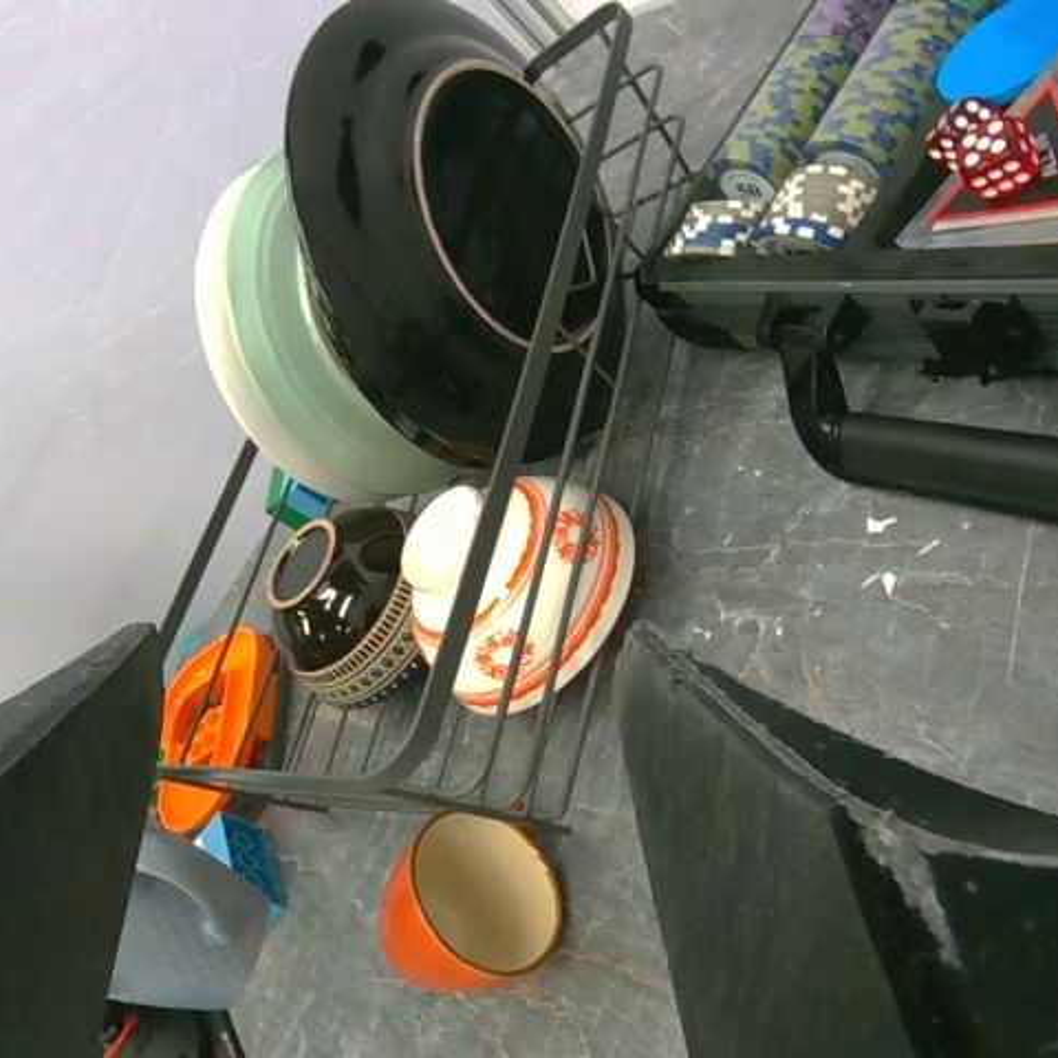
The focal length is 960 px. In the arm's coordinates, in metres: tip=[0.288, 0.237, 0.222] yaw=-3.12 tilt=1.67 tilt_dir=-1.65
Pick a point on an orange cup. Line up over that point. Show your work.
Orange cup: pixel (470, 920)
Going straight down, the gripper lands at: (969, 1004)
Offset right in the picture: about -0.143 m
Offset up in the picture: about 0.059 m
Picture right, in the arm's axes = (cos(yaw), sin(yaw)) = (cos(-3.12), sin(-3.12)) = (-1.000, -0.022)
Picture up, in the arm's axes = (-sin(yaw), cos(yaw)) = (0.022, -1.000)
Move = offset right * picture right + offset up * picture up = -0.143 * (-1.000, -0.022) + 0.059 * (0.022, -1.000) = (0.144, -0.056) m
New position = tip + move = (0.288, 0.237) + (0.144, -0.056) = (0.432, 0.181) m
Distance to move = sqrt(0.144^2 + (-0.056)^2) = 0.155 m
Lined up before moving (within 0.02 m)? 0.155 >= 0.02, so no
